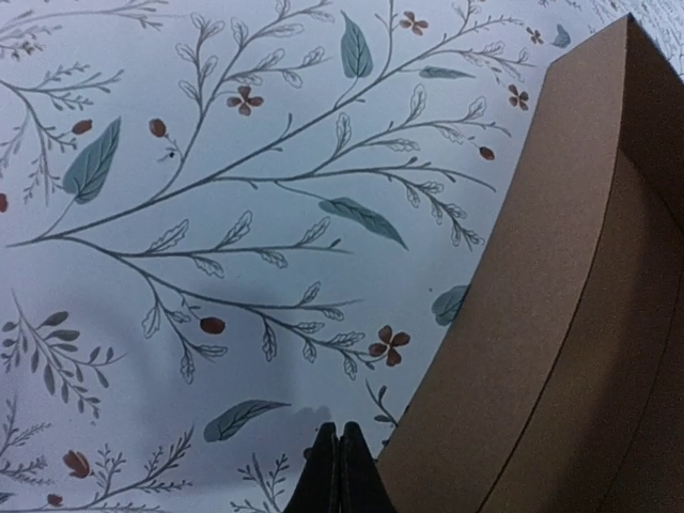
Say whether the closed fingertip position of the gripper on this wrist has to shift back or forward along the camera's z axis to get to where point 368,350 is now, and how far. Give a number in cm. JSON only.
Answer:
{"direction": "forward", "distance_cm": 3.3}

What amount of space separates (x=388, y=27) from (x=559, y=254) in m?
0.118

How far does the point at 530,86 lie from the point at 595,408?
17.3 centimetres

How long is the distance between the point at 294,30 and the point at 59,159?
0.104m

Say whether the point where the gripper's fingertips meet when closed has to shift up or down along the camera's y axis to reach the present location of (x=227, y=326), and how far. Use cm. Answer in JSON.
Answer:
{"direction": "up", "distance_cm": 2.8}

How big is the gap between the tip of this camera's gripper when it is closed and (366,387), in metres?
0.033

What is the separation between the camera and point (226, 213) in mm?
118

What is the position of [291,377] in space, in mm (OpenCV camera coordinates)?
(-16, 43, 119)

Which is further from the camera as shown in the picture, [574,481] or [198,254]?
[574,481]

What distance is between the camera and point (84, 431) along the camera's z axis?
0.322 ft

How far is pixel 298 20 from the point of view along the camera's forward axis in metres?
0.130

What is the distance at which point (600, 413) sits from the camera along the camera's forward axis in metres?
0.147

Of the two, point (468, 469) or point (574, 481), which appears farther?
point (574, 481)

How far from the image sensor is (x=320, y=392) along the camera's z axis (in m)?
0.120

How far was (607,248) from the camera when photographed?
0.151 metres

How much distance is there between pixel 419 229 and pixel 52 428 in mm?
159

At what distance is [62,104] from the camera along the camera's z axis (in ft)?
0.343

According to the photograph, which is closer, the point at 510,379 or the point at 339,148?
the point at 510,379

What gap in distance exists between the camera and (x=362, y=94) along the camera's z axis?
133mm

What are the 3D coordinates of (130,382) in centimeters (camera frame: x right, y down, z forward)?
(-7.1, 4.5, 10.5)

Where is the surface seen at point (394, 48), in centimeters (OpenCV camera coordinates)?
(2.4, -8.7, 13.9)

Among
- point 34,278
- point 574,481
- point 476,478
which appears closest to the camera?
point 476,478

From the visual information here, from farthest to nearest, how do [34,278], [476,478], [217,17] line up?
[217,17] > [34,278] > [476,478]

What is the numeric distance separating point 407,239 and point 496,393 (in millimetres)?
65

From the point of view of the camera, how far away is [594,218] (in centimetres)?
8.3

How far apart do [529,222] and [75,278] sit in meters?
0.160

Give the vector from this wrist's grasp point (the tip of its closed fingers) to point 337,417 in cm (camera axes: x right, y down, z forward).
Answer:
(-0.1, 0.7, 2.8)
